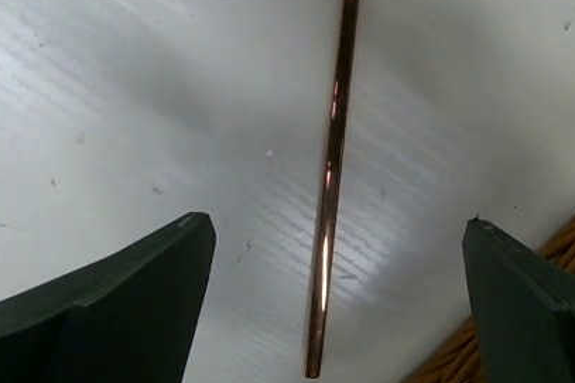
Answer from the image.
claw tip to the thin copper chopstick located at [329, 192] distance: 3.7 cm
